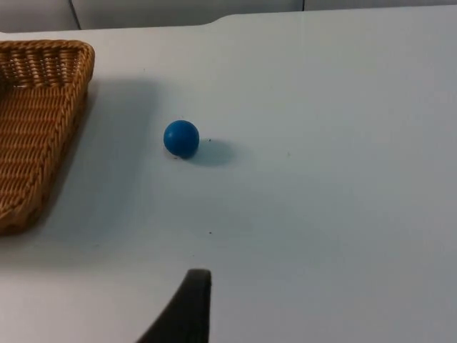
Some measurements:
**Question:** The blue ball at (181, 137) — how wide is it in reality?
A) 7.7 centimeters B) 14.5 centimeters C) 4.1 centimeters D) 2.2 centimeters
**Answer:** C

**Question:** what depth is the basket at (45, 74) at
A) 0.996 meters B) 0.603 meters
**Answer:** B

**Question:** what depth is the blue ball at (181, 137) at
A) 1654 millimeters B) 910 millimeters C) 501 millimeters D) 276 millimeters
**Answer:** C

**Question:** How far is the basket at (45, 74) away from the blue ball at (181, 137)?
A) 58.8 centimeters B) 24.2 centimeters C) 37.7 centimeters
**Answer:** B

